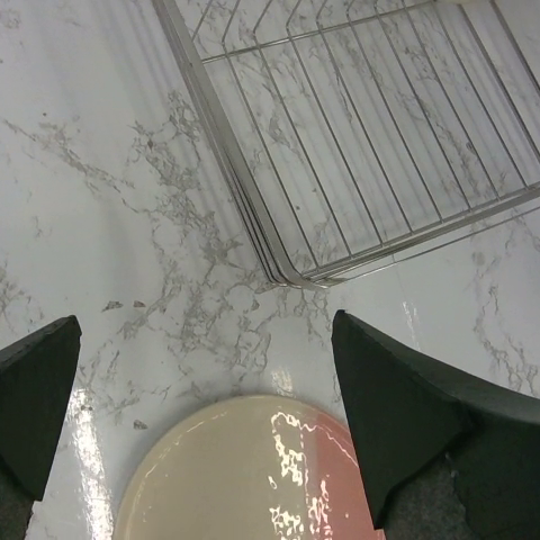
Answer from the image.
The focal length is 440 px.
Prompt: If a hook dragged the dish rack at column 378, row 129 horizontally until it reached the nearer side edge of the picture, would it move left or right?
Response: right

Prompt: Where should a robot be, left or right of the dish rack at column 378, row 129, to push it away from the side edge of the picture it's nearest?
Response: right

